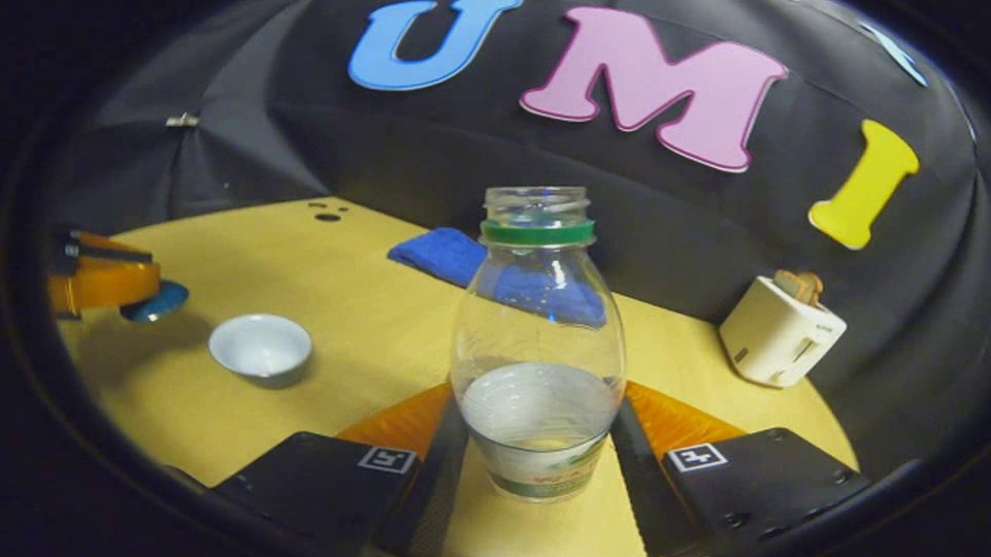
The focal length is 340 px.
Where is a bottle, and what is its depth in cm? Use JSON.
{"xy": [537, 332], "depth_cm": 10.0}
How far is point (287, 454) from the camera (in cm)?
6.5
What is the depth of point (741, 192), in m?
0.524
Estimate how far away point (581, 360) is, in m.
0.103
